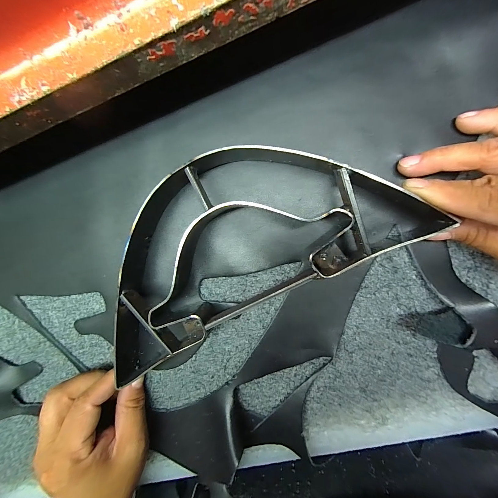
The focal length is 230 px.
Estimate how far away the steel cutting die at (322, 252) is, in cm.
18.0
